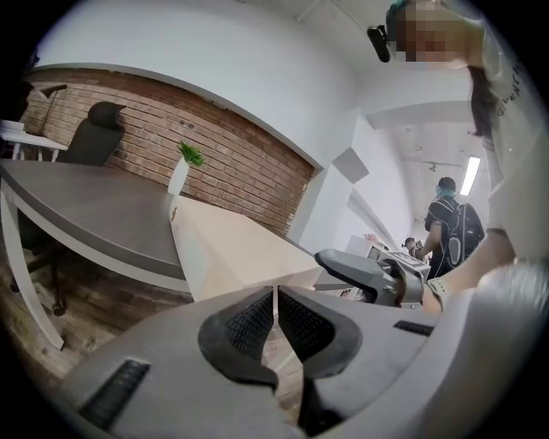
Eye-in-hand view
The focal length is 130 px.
(1) Does the point at (302, 243) lie farther from the camera than the point at (250, 107)?
Solution: Yes
(2) Does the point at (322, 213) lie farther from the camera than the point at (168, 205)?
Solution: Yes
(3) Does the point at (375, 141) lie farther from the camera than the point at (293, 131)?
Solution: Yes
